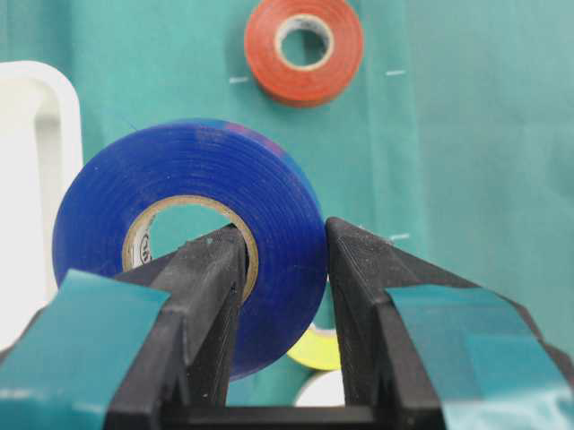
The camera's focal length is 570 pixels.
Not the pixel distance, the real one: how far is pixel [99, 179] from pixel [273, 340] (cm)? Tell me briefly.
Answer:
Straight line: 5.9 cm.
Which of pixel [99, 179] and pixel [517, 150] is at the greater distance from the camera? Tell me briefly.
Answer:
Pixel [517, 150], I'd say.
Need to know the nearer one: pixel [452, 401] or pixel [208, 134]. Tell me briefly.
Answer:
pixel [452, 401]
